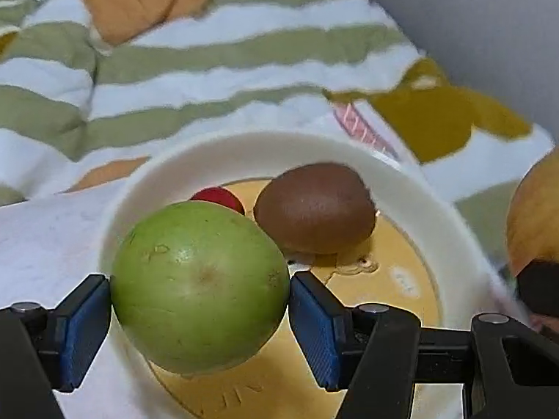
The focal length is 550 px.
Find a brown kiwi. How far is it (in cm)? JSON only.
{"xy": [317, 208], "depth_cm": 27.3}
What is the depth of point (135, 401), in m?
0.23
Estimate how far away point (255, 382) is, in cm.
23.8
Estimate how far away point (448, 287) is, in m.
0.27
